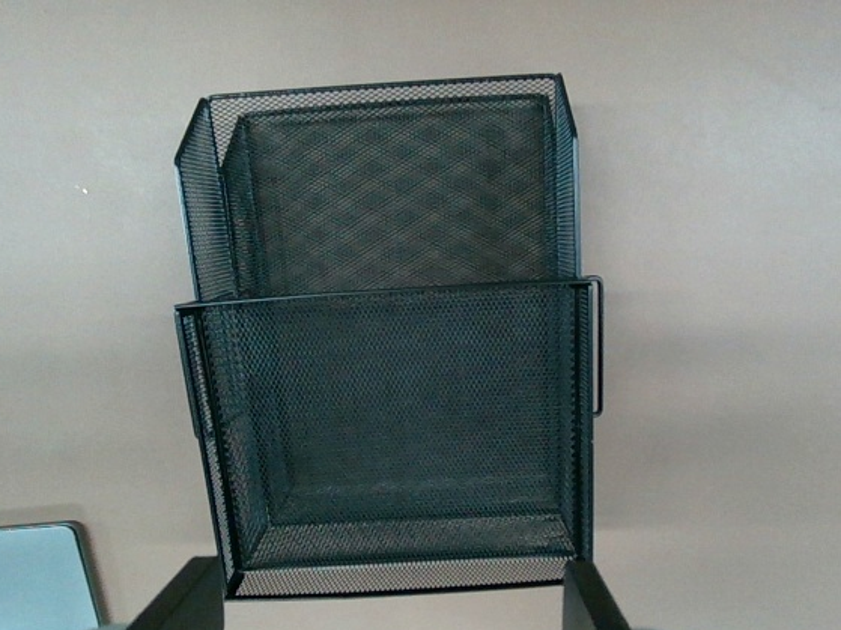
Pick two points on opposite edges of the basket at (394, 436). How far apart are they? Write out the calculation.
Physical span: about 25.1 cm
Opposite edges: (201, 453), (590, 429)
Span in pixels = sqrt((590 - 201)^2 + (453 - 429)^2) = 390 px
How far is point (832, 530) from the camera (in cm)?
53.3
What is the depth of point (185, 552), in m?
0.550
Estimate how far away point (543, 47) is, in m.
0.446
